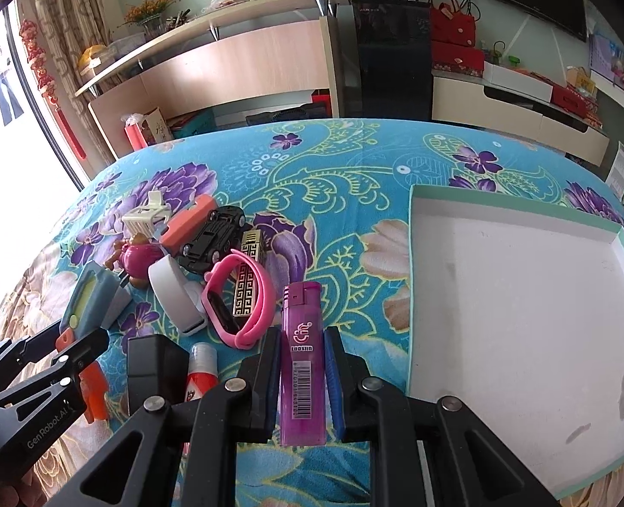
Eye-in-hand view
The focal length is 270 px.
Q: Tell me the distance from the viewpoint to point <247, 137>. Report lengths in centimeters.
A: 35.9 cm
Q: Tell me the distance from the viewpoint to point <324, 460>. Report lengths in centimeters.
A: 10.9 cm
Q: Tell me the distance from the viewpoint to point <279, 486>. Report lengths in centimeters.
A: 10.0 cm
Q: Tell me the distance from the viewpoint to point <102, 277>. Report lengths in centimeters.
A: 13.9 cm
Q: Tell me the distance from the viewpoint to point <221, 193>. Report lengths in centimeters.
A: 27.9 cm
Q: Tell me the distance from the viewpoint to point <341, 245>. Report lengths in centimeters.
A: 21.0 cm
